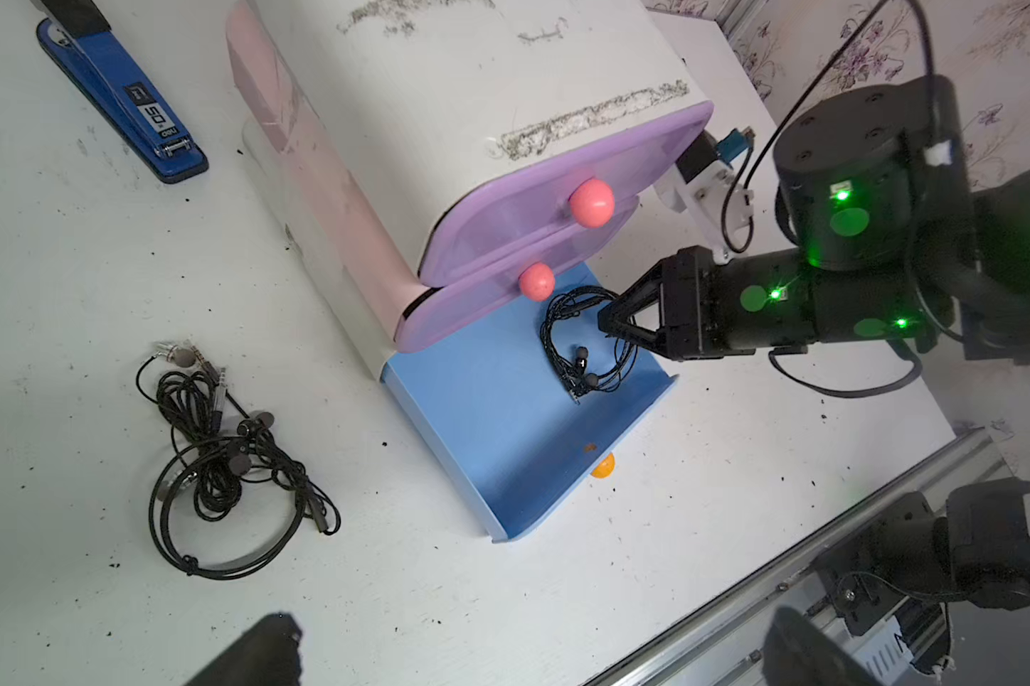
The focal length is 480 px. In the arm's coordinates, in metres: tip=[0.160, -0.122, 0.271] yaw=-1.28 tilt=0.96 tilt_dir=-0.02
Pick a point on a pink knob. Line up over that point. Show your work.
Pink knob: pixel (590, 202)
Spot straight below the gripper: (378, 606)
Error right in the picture ≈ 0.059 m
Error up in the picture ≈ 0.171 m
Picture right, in the arm's axes = (cos(yaw), sin(yaw)) = (cos(-1.28), sin(-1.28)) = (0.287, -0.958)
Picture up, in the arm's axes = (-sin(yaw), cos(yaw)) = (0.958, 0.287)
Move = error right × picture right + error up × picture up = 0.059 × (0.287, -0.958) + 0.171 × (0.958, 0.287) = (0.181, -0.007) m
Goal = tip + move = (0.160, -0.122) + (0.181, -0.007) = (0.341, -0.129) m
Distance to move = √(0.181² + (-0.007)²) = 0.181 m
Lined up to begin with (within 0.02 m)? 0.181 ≥ 0.02, so no
